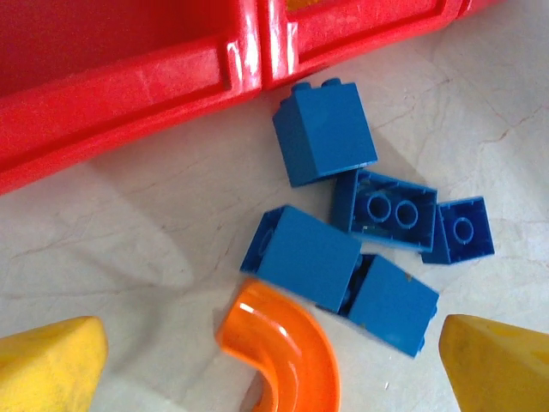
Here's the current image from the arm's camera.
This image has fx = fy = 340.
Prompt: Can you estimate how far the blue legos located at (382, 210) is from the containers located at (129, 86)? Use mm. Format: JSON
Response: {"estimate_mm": 122}

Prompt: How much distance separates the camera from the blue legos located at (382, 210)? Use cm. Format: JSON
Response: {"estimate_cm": 16.4}

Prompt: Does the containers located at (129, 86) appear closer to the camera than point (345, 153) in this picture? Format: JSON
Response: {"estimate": true}

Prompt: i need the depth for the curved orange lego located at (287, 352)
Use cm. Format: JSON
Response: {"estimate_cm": 14.6}

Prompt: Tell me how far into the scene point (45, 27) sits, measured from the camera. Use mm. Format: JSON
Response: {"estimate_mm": 145}

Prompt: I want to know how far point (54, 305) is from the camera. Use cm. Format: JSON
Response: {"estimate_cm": 13.5}

